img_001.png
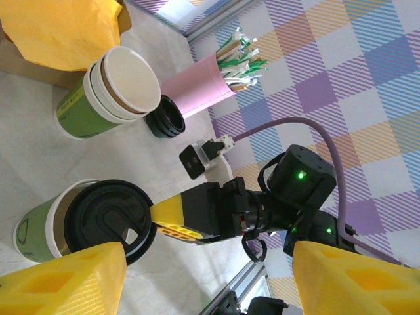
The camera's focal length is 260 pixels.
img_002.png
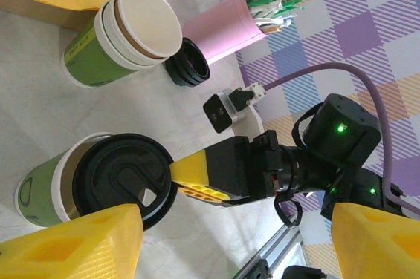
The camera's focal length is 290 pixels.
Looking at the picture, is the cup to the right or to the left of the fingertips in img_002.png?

Left.

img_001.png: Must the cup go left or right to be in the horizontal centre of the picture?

Right.

